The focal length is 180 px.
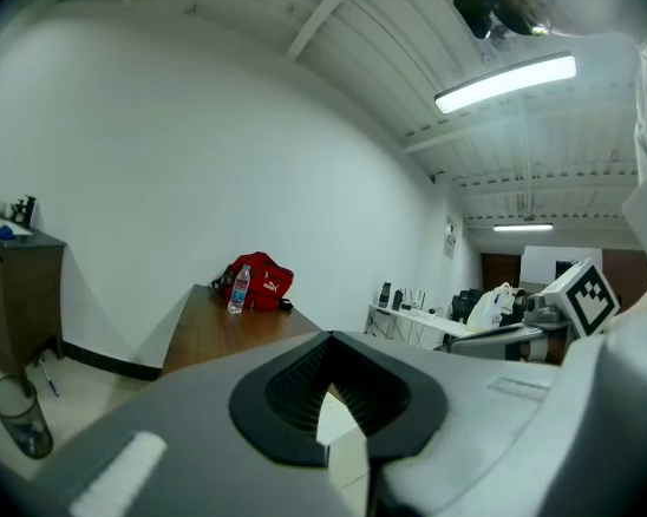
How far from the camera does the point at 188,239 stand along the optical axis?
33.82 inches

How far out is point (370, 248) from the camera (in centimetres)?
164.2

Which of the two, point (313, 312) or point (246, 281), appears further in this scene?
point (313, 312)

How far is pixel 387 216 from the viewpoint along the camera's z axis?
5.772ft

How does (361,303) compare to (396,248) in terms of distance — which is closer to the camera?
(361,303)

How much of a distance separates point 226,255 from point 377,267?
133.8 cm

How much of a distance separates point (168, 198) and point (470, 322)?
2213 mm

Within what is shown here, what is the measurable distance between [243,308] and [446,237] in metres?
2.639

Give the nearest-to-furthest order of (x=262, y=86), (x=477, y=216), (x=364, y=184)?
(x=262, y=86), (x=364, y=184), (x=477, y=216)

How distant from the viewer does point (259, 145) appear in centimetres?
100.4

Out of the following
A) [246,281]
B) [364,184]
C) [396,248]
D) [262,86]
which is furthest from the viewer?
[396,248]

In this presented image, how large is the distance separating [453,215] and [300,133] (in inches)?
101.88

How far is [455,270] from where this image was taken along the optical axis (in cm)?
259.1

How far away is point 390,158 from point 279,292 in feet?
5.930

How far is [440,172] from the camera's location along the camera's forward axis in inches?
91.07

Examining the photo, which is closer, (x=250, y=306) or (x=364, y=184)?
(x=250, y=306)

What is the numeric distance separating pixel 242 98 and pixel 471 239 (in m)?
5.298

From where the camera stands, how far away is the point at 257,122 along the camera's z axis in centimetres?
97.0

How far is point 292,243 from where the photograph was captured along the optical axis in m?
1.212

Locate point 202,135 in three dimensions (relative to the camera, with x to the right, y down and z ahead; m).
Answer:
(-0.727, -0.731, 0.806)

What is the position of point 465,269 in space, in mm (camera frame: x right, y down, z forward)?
(3366, 301, 3579)

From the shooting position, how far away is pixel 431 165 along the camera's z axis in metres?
2.231

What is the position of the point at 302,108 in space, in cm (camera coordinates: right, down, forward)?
(-16.3, -117.8, 112.7)
